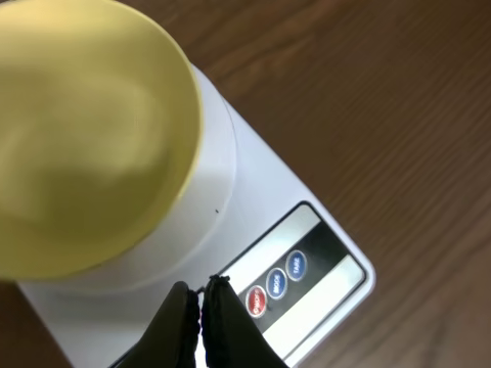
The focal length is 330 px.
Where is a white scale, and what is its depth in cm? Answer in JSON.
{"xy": [248, 229], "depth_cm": 17.8}
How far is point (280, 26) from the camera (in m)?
0.243
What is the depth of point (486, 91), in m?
0.230
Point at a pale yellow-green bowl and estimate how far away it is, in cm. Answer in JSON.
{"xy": [46, 128], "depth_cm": 16.7}
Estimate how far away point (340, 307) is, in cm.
17.6
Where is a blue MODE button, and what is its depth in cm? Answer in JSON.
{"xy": [296, 262], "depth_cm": 17.7}
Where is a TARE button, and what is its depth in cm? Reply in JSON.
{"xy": [255, 300], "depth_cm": 17.2}
